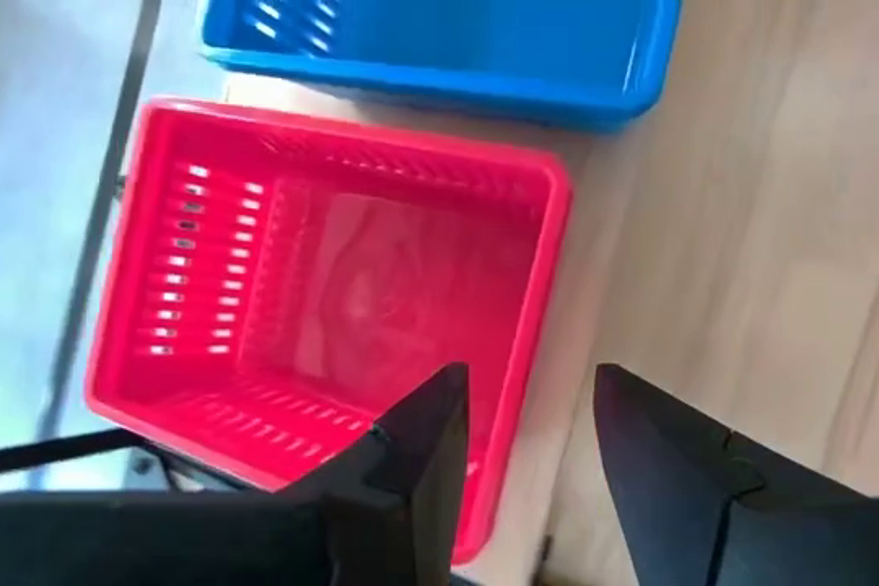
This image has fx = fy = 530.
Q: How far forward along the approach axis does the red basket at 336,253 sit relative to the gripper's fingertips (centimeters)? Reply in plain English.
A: The red basket at 336,253 lies ahead of the gripper tips, along the gripper axis, by 17.0 cm.
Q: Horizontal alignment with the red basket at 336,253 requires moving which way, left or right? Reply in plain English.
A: With the gripper as reference, the red basket at 336,253 sits to the left.
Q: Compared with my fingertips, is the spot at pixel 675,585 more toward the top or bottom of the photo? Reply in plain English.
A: The spot at pixel 675,585 is nearer the bottom of the photo than the fingertips.
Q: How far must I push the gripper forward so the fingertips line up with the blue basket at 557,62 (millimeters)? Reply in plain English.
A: The approach-axis offset between the TCP and the blue basket at 557,62 is 155 mm.
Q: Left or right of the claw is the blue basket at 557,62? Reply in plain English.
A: The side of the gripper that the blue basket at 557,62 is on is the right.
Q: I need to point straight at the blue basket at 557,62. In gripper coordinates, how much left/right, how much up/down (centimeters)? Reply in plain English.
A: The sideways and vertical offset from the gripper's axis to the blue basket at 557,62 is 1.7 cm right and 7.4 cm up.
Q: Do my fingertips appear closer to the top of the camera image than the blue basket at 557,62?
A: No.
